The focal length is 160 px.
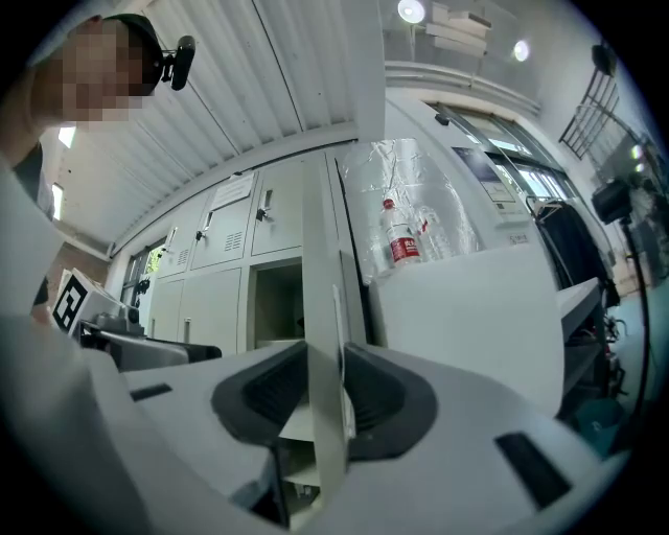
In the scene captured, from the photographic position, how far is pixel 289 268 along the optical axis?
45.4 centimetres

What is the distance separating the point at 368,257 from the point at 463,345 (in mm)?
311

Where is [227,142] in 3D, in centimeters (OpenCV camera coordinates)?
(-100.0, -125.1, 119.2)

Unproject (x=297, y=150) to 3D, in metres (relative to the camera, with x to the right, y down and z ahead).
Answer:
(-0.273, -1.083, 1.277)

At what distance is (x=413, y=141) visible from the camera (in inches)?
23.33

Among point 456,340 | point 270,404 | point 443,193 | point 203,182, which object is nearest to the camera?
point 270,404

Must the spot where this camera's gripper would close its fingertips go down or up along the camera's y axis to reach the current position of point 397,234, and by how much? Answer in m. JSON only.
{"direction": "up", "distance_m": 0.132}

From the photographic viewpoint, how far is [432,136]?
3.643ft

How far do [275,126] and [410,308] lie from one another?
1.78 m

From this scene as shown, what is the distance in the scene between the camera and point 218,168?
1.37 meters

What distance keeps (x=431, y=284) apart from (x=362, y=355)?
0.25 metres

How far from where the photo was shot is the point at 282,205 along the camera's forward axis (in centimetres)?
48.4

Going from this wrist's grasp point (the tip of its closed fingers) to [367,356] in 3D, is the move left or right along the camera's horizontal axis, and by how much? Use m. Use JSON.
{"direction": "right", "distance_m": 0.031}

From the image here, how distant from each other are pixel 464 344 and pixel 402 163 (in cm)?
66.2

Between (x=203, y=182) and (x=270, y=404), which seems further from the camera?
(x=203, y=182)

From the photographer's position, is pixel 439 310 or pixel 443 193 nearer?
pixel 439 310

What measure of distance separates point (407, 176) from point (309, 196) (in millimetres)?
579

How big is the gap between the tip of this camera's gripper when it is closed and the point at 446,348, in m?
0.27

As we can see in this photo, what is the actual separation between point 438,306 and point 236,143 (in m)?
1.98

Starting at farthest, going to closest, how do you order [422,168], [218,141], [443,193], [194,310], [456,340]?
[218,141]
[422,168]
[443,193]
[194,310]
[456,340]

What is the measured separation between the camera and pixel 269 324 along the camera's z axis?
0.48 metres

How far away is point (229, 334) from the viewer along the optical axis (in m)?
0.37

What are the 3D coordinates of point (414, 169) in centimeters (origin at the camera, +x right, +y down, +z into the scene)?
(35.2, -38.7, 52.7)

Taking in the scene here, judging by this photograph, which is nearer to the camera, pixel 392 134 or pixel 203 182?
pixel 392 134

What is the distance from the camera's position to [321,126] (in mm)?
1239

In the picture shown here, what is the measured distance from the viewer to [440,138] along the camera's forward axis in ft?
3.55

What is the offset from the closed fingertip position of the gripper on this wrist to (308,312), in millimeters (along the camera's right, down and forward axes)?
(-6, -19, 6)
